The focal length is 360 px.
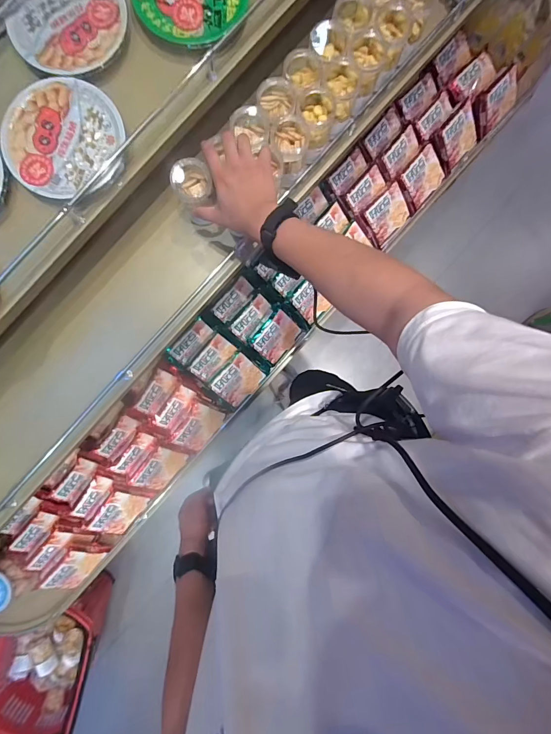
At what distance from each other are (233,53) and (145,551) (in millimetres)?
1789

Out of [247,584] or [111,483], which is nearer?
[247,584]

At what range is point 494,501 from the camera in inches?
8.16

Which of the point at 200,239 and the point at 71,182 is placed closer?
the point at 71,182

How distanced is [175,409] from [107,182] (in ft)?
1.77

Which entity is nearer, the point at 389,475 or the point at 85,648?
the point at 389,475

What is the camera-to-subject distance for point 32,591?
35.48 inches

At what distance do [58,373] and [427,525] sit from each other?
780 millimetres

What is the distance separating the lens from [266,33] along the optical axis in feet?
1.94

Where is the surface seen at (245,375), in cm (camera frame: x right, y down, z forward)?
(-7.7, 2.3, 94.0)

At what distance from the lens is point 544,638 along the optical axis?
151 millimetres

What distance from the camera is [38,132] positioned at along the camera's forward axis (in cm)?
53.8

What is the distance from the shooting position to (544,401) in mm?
202

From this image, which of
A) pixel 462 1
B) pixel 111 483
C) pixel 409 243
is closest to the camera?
pixel 462 1

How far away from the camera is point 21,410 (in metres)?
0.75

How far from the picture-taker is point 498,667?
157 millimetres

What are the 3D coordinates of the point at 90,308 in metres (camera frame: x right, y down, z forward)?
(-0.384, -0.121, 0.743)

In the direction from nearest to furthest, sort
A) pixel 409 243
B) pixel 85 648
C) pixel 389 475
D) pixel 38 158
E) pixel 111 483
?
1. pixel 389 475
2. pixel 38 158
3. pixel 111 483
4. pixel 85 648
5. pixel 409 243

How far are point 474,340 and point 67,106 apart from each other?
0.66 metres

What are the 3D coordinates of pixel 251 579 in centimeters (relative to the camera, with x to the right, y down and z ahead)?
(-2.1, 19.4, 32.8)

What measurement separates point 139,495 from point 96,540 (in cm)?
17.1

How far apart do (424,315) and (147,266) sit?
583 mm

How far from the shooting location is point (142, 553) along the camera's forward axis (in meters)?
1.63
